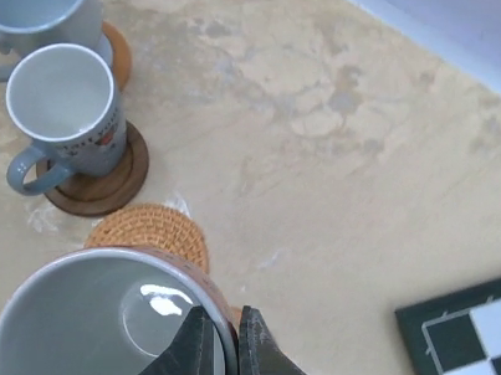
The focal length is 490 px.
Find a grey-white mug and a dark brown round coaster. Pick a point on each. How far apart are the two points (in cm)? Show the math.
Grey-white mug: pixel (36, 0), depth ~ 35.8 cm
Dark brown round coaster: pixel (82, 195), depth ~ 38.1 cm
Gap in the image plane ~ 14.5 cm
Depth gap = 38.1 - 35.8 = 2.3 cm
Distance = sqrt(gap in the image plane**2 + depth gap**2) = sqrt(14.5**2 + 2.3**2) = 14.7 cm
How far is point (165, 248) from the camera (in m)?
0.371
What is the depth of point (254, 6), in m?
0.427
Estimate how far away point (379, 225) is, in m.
0.381
